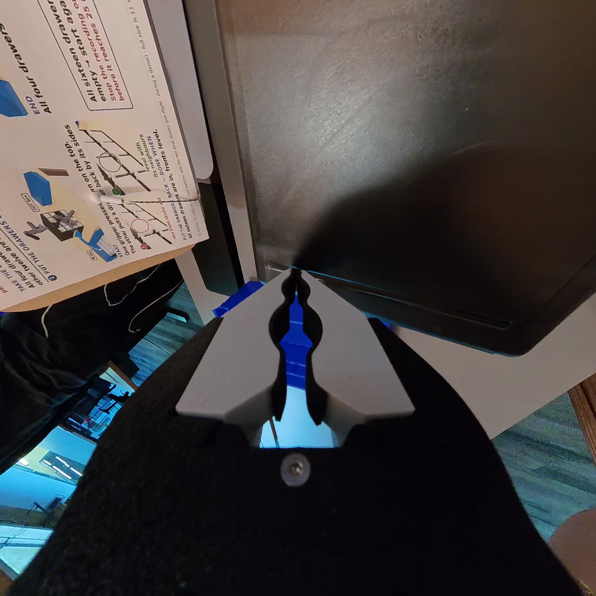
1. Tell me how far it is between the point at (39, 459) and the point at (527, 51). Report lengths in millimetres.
7456 millimeters
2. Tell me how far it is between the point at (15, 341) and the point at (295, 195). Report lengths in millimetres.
1391 millimeters
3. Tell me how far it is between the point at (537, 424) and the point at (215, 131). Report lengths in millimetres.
2233 millimeters
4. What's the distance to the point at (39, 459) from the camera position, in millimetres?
4716 millimeters
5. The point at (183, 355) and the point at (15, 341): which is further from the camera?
The point at (15, 341)
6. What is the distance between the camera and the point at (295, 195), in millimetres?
120 millimeters
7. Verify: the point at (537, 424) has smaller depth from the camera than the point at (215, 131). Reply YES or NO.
NO
